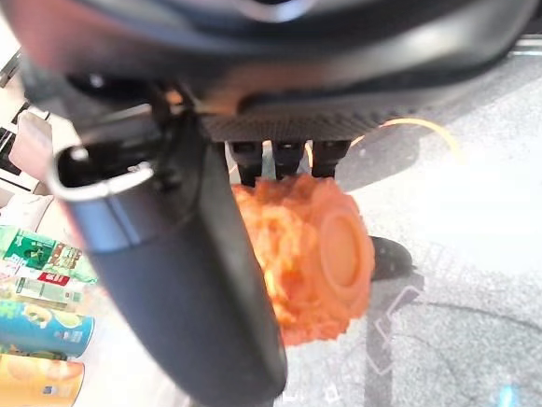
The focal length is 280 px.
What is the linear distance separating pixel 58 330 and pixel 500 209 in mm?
522

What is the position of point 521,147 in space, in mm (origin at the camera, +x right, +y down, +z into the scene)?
(142, -31, 166)

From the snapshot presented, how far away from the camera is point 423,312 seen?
161mm

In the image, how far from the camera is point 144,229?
53mm

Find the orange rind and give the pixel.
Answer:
(312,257)

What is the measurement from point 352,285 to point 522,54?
7.68 inches

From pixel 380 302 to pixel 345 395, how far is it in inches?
2.39

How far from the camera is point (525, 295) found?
0.134m

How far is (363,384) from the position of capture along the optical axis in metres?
0.165

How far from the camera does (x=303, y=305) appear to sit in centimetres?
11.2

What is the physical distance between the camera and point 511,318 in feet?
0.439

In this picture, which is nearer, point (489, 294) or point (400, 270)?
point (489, 294)

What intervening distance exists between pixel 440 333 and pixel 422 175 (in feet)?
0.339

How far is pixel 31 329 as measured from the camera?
0.360m

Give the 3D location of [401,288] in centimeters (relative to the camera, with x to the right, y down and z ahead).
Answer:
(8.0, 5.3, 17.3)

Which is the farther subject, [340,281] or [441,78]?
[340,281]

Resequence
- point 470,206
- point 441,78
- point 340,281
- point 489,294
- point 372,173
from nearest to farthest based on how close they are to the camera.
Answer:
1. point 441,78
2. point 340,281
3. point 489,294
4. point 470,206
5. point 372,173

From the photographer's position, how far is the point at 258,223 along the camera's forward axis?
0.118 metres
